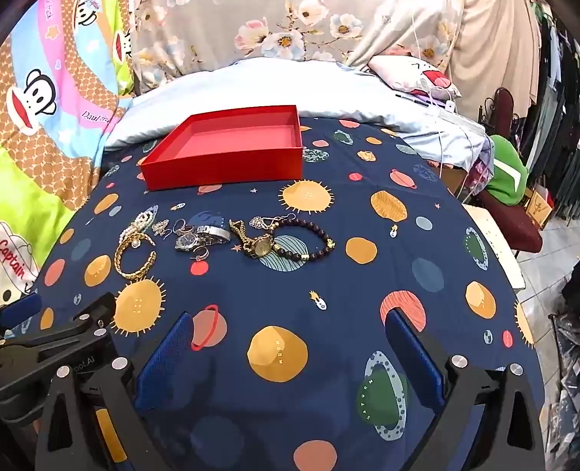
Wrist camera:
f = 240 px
camera depth of the point at (265, 219): 0.273 m
range to the point at (359, 398): 0.139 m
viewer distance to the point at (190, 124): 0.459 m
